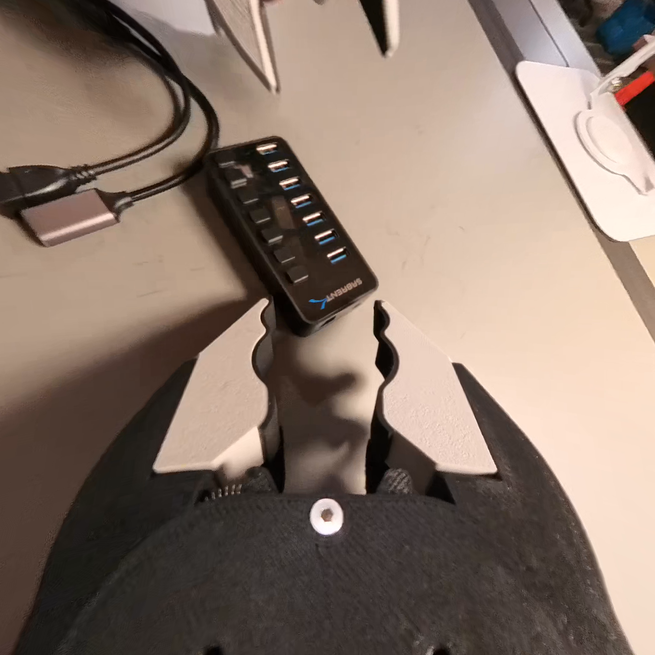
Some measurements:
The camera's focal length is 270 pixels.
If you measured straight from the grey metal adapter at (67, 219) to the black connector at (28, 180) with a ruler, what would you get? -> About 2.2cm
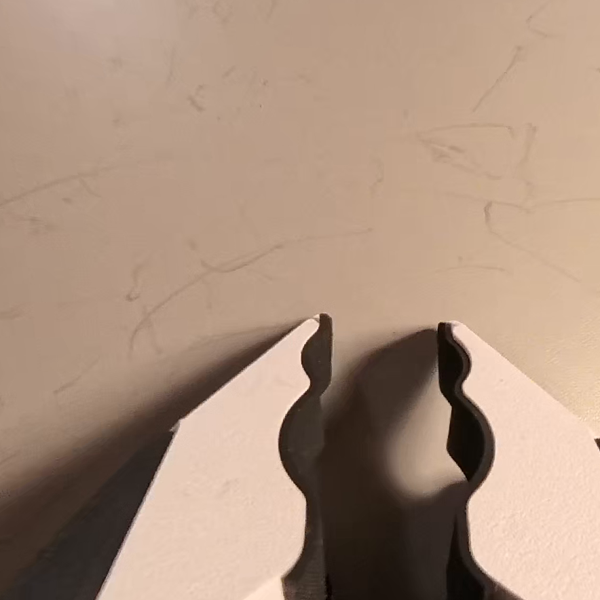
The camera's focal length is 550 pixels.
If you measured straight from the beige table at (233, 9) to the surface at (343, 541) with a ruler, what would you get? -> About 17.3cm
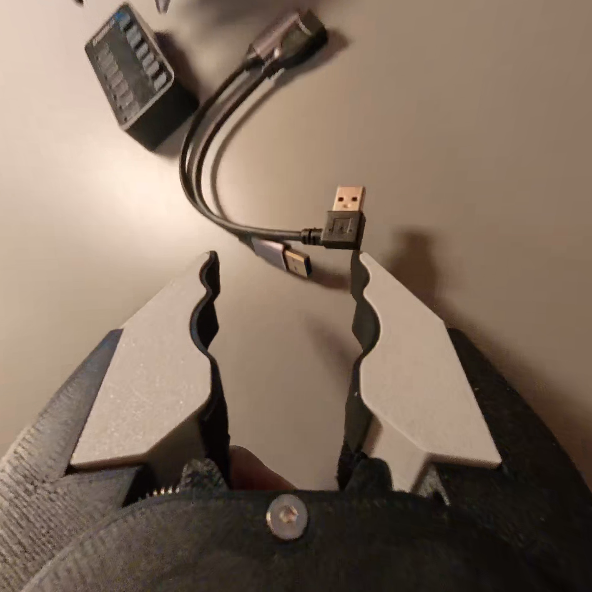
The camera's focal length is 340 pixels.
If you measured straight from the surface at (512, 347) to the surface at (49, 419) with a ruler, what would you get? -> About 14.7cm
